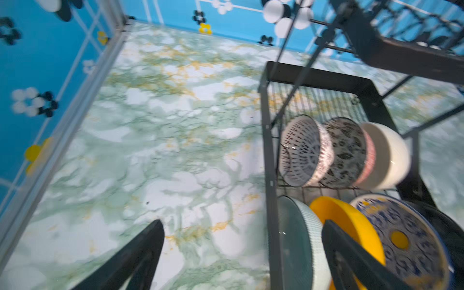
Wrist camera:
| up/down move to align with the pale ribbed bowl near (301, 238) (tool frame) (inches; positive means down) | 4.2 |
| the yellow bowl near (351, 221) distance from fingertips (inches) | 7.0 |
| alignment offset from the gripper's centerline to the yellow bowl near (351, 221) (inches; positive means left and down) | -5.4, 3.5 |
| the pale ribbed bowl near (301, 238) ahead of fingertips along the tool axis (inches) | 2.5 |
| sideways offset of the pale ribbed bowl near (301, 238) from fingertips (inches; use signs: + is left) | -3.0 |
